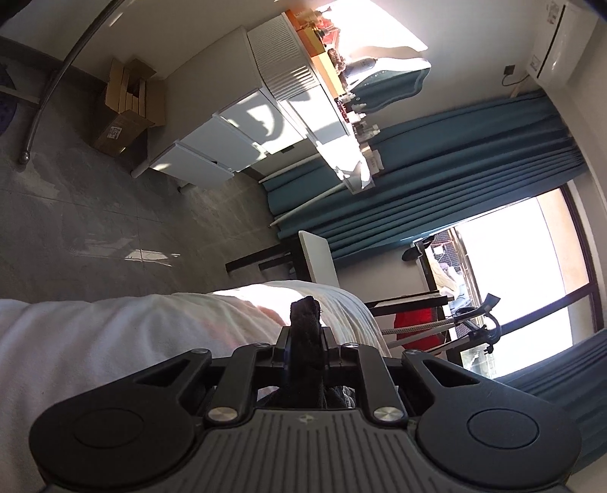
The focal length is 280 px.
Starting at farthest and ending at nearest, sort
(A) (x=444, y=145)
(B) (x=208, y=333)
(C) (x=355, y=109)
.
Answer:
(A) (x=444, y=145)
(C) (x=355, y=109)
(B) (x=208, y=333)

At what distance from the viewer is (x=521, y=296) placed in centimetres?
168.5

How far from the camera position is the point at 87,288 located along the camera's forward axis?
65.9 cm

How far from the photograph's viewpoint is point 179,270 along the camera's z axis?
1.083 metres

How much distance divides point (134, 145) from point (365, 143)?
51.03 inches

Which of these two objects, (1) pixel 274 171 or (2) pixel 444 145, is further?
(1) pixel 274 171

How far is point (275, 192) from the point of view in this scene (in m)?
2.101

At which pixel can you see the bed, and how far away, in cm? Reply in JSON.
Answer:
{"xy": [95, 341], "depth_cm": 15.0}

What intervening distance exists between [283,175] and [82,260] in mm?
1619

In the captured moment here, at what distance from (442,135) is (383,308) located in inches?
55.96

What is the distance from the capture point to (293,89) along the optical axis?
2.540ft

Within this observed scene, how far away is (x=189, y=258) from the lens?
1.169 metres

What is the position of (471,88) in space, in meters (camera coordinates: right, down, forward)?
(1.153, -1.242, 1.469)

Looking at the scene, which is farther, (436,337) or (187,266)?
(436,337)

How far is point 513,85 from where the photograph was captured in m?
1.399

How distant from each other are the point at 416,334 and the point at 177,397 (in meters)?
1.492

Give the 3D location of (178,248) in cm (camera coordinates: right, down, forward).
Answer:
(-54.9, -6.9, 111.4)

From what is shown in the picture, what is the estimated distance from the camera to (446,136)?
1.718 meters
